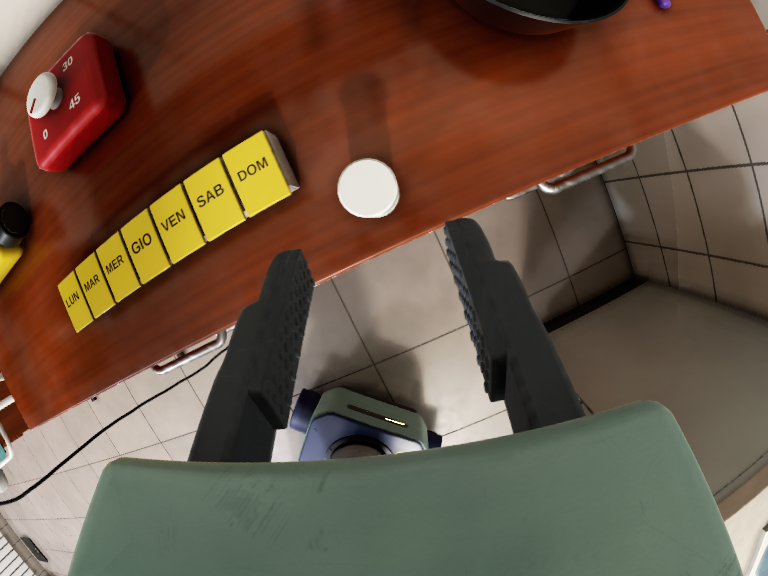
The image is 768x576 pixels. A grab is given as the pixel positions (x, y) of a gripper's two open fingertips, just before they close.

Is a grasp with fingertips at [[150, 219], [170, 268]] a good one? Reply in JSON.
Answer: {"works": false, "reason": "too_narrow"}

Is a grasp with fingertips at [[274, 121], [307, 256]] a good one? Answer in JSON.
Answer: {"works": false, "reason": "off_balance"}

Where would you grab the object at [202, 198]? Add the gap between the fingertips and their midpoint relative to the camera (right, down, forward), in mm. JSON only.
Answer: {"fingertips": [[143, 201], [179, 286]], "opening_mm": 64, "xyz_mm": [-150, -30, 219]}

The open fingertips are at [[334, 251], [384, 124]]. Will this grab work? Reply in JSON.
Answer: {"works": true}

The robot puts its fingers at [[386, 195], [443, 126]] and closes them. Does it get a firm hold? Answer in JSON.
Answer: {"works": false, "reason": "finger_hits_object"}

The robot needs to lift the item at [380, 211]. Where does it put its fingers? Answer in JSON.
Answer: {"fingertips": [[344, 228], [402, 156]]}

